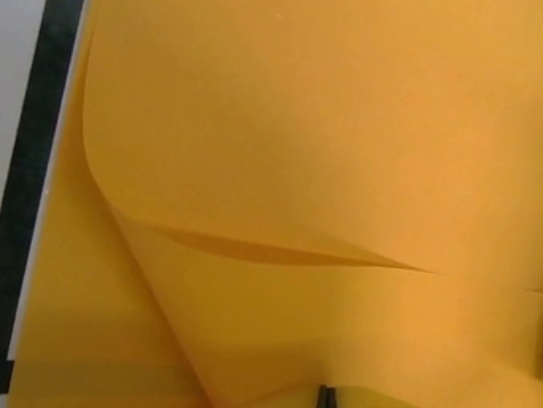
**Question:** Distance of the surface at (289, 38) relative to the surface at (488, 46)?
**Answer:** Roughly 0.037m

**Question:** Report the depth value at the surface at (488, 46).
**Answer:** Roughly 0.101m

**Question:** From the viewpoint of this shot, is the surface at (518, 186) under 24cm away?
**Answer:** Yes

